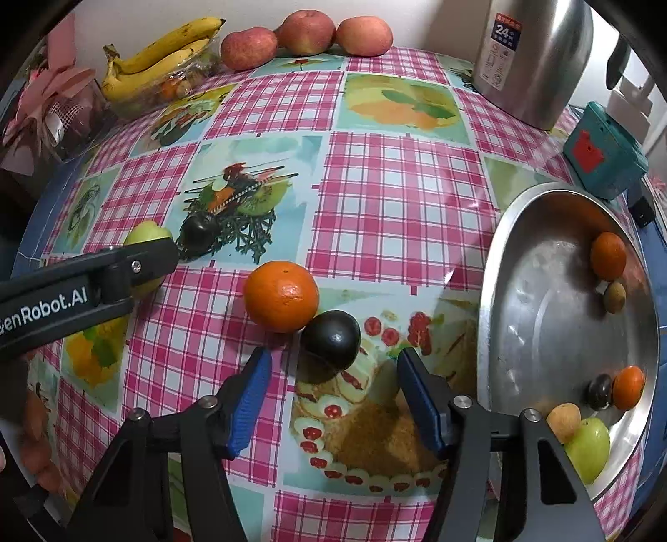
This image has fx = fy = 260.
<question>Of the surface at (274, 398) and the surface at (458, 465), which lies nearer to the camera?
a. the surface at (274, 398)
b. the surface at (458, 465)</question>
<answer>b</answer>
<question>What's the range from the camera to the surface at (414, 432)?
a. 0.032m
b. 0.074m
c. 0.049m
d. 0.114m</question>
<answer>d</answer>
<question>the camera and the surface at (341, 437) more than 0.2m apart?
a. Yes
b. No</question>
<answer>b</answer>
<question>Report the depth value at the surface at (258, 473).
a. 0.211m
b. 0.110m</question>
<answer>b</answer>
